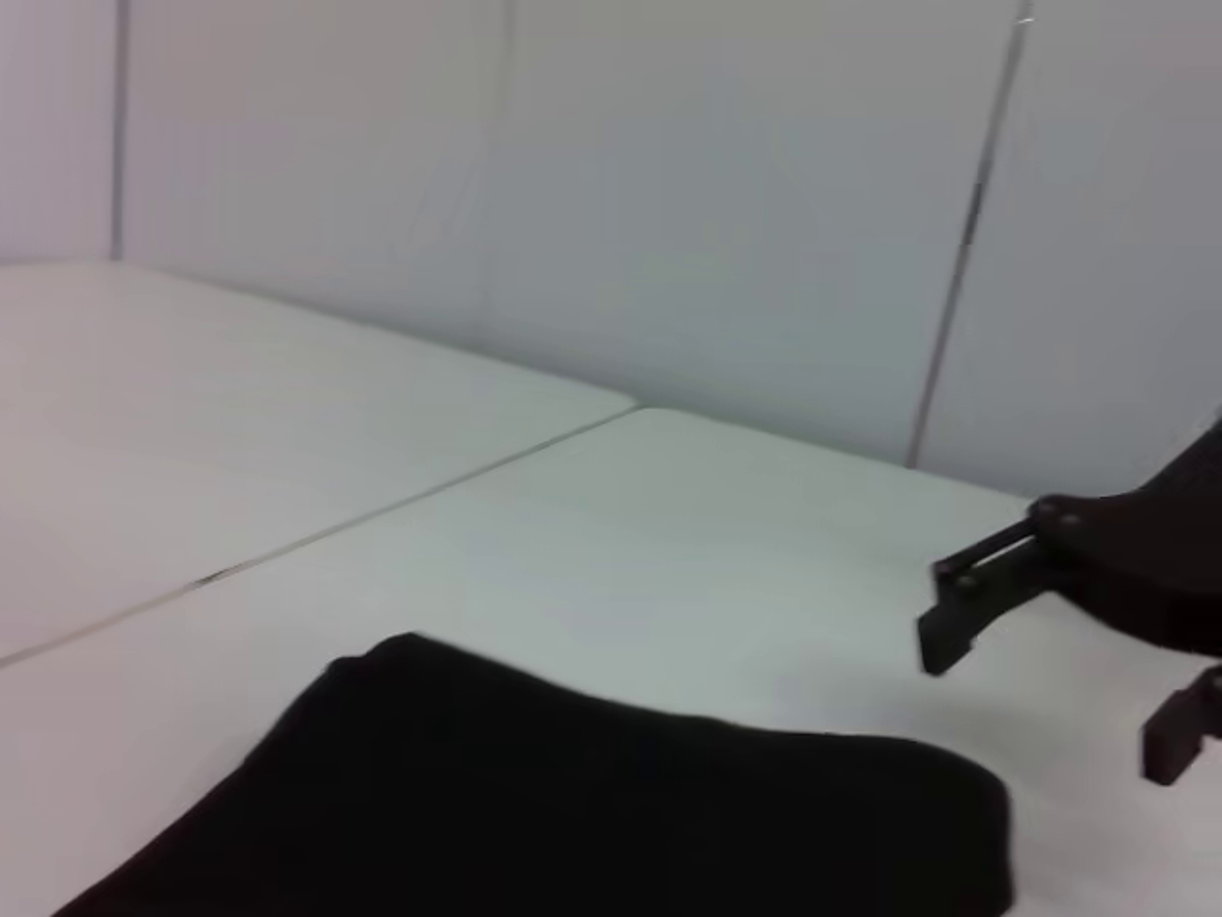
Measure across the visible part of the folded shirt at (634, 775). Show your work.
Actual span ≈ 25.4 cm
Edge pixels: (228, 775), (995, 775)
Apparent span = 995 - 228 = 767 px
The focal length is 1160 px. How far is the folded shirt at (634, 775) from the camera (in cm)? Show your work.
Distance from the camera = focal length · actual span / apparent span = 1160 · 25.4 / 767 = 38.4 cm
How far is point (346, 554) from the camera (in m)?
0.541
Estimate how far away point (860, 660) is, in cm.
50.9
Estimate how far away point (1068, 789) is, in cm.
42.8
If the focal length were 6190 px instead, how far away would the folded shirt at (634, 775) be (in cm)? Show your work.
Distance from the camera = focal length · actual span / apparent span = 6190 · 25.4 / 767 = 205.0 cm
